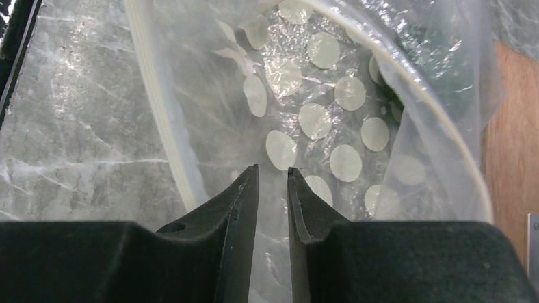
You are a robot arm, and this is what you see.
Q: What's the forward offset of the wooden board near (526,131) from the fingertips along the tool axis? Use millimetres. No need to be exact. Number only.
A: 125
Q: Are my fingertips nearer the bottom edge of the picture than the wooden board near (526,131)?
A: yes
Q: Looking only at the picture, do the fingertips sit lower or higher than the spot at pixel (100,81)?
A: lower
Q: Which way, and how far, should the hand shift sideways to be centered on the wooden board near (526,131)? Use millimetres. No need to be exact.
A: right by 264
